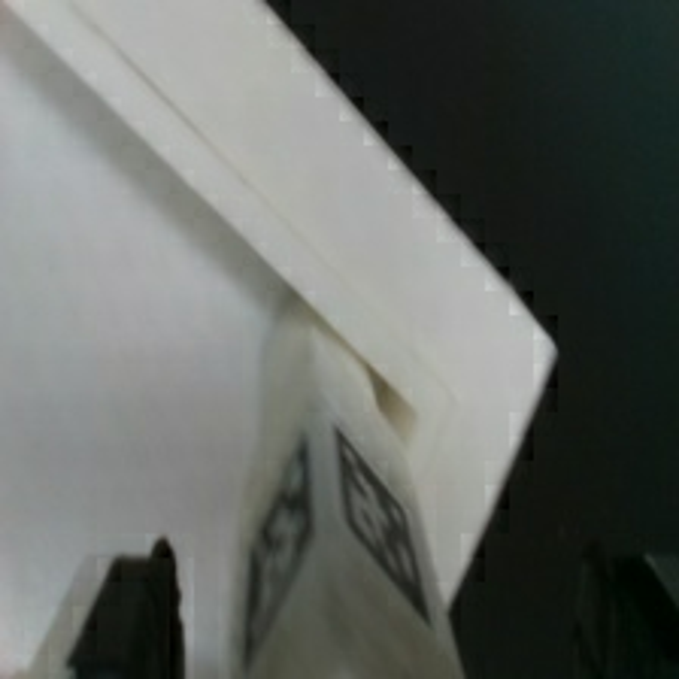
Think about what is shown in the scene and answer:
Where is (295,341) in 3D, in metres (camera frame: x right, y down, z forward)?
(-0.013, 0.001, 0.128)

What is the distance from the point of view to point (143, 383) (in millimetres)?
146

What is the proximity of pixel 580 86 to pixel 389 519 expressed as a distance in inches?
4.02

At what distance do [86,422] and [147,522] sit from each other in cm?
2.6

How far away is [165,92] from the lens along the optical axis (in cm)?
10.5

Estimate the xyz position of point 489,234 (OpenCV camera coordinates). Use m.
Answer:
(0.046, -0.018, 0.151)

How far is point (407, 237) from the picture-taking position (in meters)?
0.119

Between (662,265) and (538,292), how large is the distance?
4.3cm

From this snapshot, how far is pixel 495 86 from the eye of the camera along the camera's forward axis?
0.142 meters

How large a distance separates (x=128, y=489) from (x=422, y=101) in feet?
0.372

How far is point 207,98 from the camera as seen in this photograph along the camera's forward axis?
107 mm

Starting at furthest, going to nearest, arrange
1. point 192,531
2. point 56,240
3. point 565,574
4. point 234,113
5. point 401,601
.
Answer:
point 565,574 > point 192,531 > point 56,240 > point 234,113 > point 401,601

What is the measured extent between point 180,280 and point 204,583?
0.060 m

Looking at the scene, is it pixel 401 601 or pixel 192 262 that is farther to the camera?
pixel 192 262

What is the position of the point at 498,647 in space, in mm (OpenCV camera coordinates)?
(60, 68, 186)

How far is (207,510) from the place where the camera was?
15.7 centimetres

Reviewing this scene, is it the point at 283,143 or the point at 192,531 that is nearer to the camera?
the point at 283,143

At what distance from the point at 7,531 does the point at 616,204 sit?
0.202 meters

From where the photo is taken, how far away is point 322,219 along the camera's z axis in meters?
0.115

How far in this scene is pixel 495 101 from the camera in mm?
143

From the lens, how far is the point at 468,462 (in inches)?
5.24

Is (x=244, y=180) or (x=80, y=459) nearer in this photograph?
(x=244, y=180)

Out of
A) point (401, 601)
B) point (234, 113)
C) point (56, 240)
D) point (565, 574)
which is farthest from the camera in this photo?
point (565, 574)
